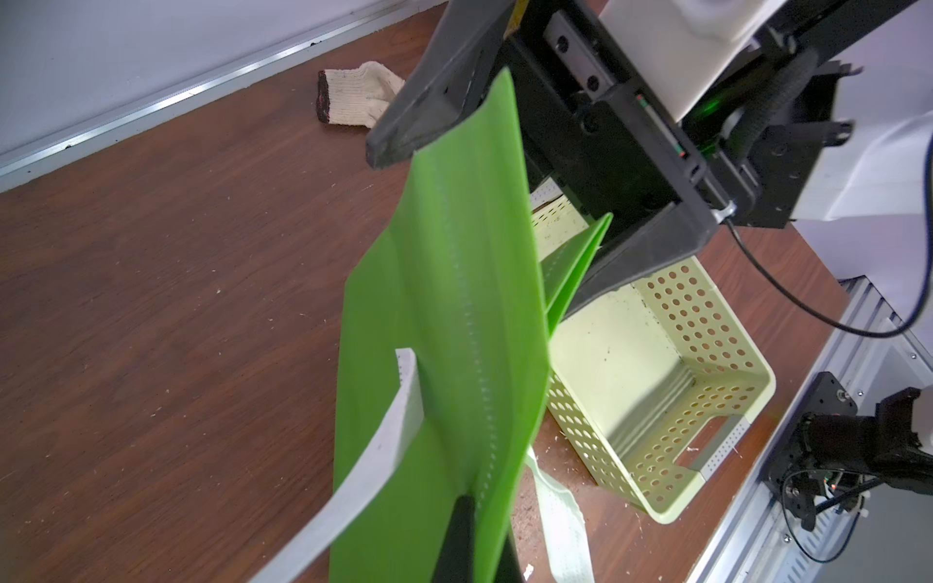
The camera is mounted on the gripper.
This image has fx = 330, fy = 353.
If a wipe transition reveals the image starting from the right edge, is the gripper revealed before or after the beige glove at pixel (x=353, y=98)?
Before
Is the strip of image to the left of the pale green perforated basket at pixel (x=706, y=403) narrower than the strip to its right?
No
